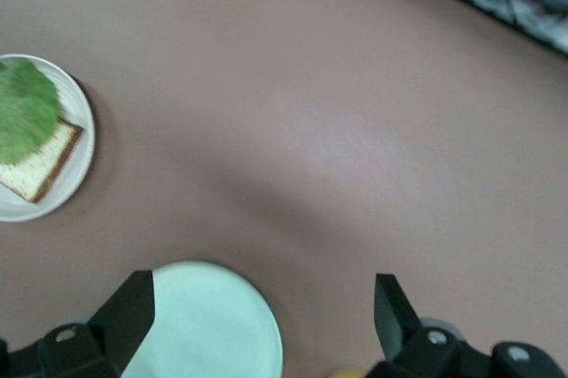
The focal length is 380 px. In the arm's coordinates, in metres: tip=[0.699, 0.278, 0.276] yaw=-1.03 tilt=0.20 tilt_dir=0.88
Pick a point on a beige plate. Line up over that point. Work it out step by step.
Beige plate: pixel (77, 120)
Going straight down, the gripper lands at: (298, 215)
Gap right in the picture ≈ -0.267 m
Gap up in the picture ≈ 0.116 m
Picture right, in the arm's axes = (cos(yaw), sin(yaw)) = (cos(-1.03), sin(-1.03)) = (0.515, -0.857)
Picture up, in the arm's axes = (-sin(yaw), cos(yaw)) = (0.857, 0.515)
Move = gap right * picture right + gap up * picture up = -0.267 * (0.515, -0.857) + 0.116 * (0.857, 0.515) = (-0.038, 0.289) m
Goal = tip + move = (0.699, 0.278) + (-0.038, 0.289) = (0.661, 0.567) m
Distance to move = sqrt((-0.038)^2 + 0.289^2) = 0.291 m
Already lined up (within 0.02 m)? 0.291 >= 0.02, so no
